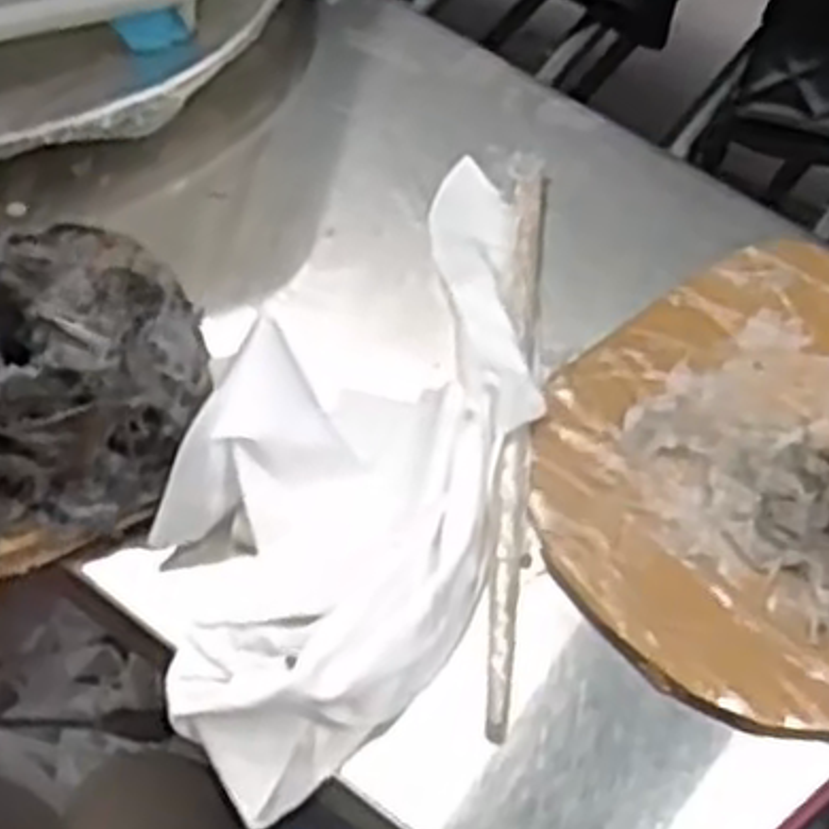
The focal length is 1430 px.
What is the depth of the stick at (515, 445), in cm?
44.7
